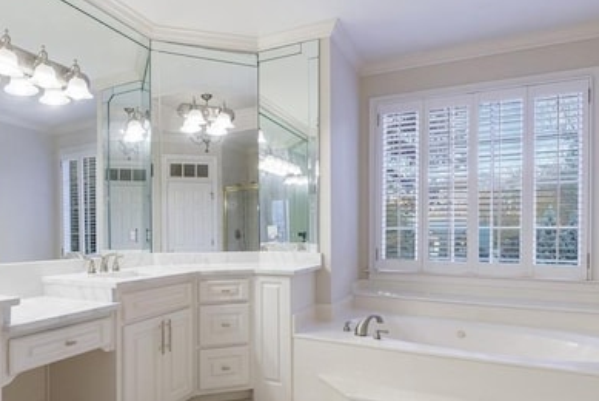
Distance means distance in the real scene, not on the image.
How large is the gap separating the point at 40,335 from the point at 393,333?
2.44 m

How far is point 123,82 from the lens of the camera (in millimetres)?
2688

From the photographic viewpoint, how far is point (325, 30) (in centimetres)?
309

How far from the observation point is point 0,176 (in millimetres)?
1870

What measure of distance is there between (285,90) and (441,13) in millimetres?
1112

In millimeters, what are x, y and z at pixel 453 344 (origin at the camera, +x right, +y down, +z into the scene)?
(1061, 1034, 3135)

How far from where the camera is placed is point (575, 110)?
3449 millimetres

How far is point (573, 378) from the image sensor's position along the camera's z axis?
2.20 metres

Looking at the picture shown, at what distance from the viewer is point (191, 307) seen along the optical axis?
2522 millimetres

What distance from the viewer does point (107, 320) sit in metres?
1.87

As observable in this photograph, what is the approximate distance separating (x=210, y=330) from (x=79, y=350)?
98 centimetres

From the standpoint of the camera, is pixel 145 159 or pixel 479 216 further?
pixel 479 216

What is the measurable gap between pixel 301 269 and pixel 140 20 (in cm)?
196

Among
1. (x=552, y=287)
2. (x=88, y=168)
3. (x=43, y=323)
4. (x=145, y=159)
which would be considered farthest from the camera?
(x=552, y=287)

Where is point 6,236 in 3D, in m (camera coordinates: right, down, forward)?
(-1.46, 0.18, 1.89)

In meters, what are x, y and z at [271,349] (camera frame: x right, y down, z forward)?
(-0.19, 0.96, 2.66)

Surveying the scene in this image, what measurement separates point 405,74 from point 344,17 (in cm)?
98

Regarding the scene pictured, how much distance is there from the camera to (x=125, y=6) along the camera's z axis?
2.63 metres

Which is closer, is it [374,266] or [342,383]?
[342,383]

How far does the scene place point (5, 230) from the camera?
1.89m

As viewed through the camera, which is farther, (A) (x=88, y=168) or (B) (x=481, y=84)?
(B) (x=481, y=84)

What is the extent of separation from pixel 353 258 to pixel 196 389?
170cm

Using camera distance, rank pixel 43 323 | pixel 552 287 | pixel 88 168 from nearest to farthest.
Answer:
1. pixel 43 323
2. pixel 88 168
3. pixel 552 287
